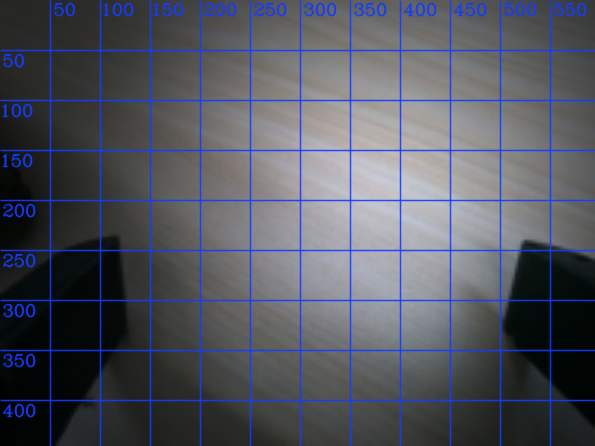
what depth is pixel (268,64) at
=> 14.0 cm
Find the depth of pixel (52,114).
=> 12.7 cm
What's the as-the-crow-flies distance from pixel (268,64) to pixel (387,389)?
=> 10.9 cm
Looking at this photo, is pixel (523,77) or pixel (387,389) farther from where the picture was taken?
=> pixel (523,77)
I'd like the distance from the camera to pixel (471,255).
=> 11.3 cm
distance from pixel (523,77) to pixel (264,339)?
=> 12.4 cm
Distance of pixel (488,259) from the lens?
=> 11.2 cm
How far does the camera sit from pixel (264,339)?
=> 10.0 cm
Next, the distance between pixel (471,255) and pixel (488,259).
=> 0.4 cm
